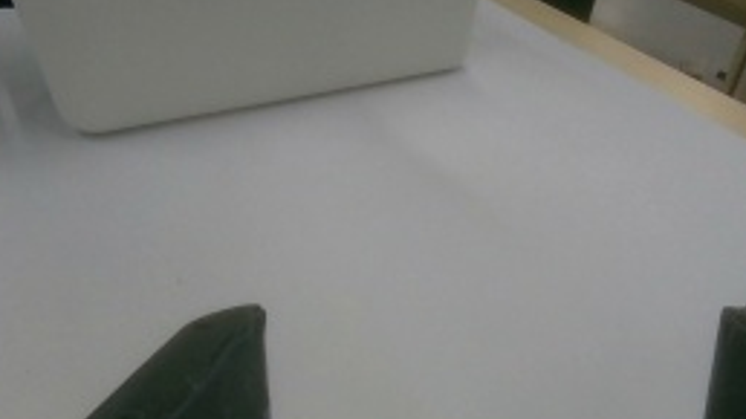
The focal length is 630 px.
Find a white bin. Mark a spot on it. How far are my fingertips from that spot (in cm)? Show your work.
Where the fingertips would meet: pixel (479, 348), depth ~ 11.2 cm
White bin: pixel (172, 36), depth ~ 31.9 cm
Ahead = object depth - fingertip depth = 31.9 - 11.2 = 20.7 cm
Right of the fingertips ~ -14.0 cm
Down from the fingertips ~ -14.5 cm
Distance = sqrt(ahead**2 + right**2 + down**2) = sqrt(20.7**2 + (-14.0)**2 + (-14.5)**2) = 28.9 cm
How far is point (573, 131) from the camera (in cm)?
38.9
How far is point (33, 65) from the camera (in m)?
0.389
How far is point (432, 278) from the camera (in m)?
0.276
